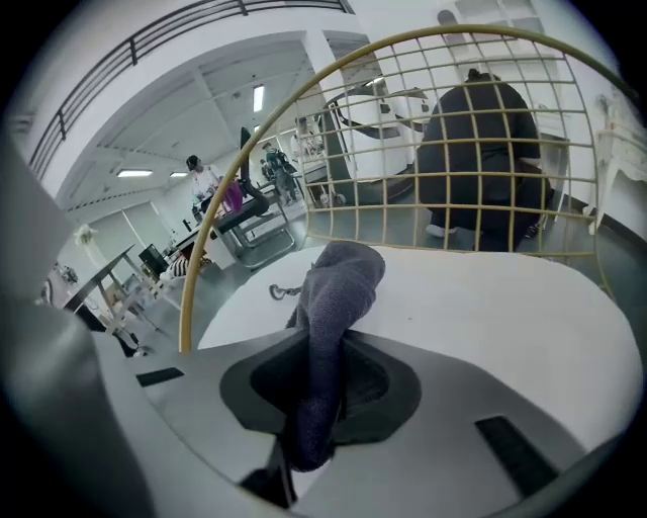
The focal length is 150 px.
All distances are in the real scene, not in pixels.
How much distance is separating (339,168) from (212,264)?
1.937 meters

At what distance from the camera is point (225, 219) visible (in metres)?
1.019

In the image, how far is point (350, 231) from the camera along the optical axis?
3.936ft

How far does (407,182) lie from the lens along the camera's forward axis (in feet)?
4.211

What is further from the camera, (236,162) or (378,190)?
(378,190)

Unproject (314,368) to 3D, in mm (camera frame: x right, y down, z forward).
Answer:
(-6, 68, 79)

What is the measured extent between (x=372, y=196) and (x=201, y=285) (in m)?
1.964

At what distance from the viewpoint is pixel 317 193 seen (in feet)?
7.104

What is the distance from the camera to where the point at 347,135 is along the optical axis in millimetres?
1122

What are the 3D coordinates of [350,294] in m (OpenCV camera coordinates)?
(0.016, 0.025, 0.094)

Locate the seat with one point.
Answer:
(485, 305)

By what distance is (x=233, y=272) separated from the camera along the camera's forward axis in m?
1.338

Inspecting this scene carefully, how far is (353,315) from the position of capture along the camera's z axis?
3.58 inches

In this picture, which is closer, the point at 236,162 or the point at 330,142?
the point at 236,162

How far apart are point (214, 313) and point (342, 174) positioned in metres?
1.662

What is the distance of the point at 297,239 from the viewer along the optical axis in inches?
54.65

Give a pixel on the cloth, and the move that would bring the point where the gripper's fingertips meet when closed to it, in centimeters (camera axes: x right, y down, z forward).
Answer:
(339,294), offset (1.6, -2.8, -1.4)

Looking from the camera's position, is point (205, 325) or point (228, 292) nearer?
point (205, 325)

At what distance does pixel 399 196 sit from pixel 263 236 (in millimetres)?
1532
